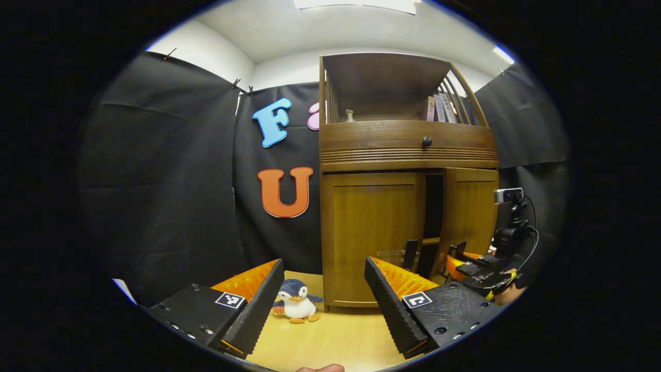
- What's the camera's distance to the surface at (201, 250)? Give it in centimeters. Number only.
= 52.3
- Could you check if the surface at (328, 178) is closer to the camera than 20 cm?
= No.
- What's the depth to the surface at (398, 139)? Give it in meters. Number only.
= 0.367
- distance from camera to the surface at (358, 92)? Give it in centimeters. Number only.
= 72.9
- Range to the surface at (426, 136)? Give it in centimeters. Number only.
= 35.2
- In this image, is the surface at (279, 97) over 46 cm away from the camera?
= Yes.
